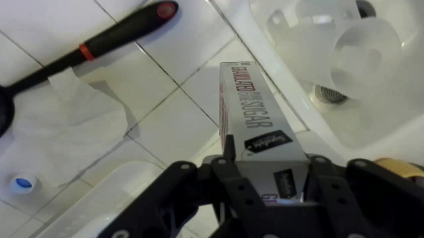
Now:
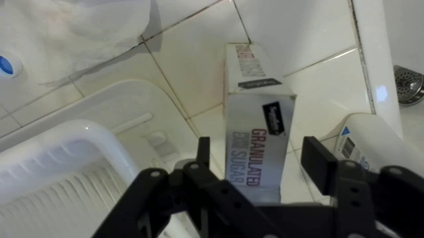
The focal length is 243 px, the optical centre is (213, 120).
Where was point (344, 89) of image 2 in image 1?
hidden
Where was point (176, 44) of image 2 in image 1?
[151, 128]
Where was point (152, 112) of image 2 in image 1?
[147, 180]
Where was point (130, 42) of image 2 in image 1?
[117, 140]
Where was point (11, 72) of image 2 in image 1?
[29, 186]
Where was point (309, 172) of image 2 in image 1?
on the gripper
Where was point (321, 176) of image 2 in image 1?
on the gripper
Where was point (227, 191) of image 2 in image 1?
on the gripper
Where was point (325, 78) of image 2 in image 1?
hidden
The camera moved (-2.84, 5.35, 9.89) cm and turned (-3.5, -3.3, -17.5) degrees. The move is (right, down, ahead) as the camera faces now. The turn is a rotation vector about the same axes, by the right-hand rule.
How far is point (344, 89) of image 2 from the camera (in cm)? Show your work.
In image 1: hidden, so can't triangulate
Estimated depth ≈ 30.5 cm
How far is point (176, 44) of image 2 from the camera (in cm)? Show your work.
In image 1: (151, 128)
Lens distortion: small
Corrected for the turn = (151, 128) rotated by (3.5, 3.3, 17.5) degrees = (168, 97)
Shift in y = 97 − 44 = 53 px
Pixels from centre = 97 − 120 = -23 px
Depth = (focal length × move down − pixels from centre × move ahead) / shift = (243 × 5.35 − (-23) × 9.89) / 53 = (1300.05 − (-227.47)) / 53 = 1527.52 / 53 = 28.8 cm
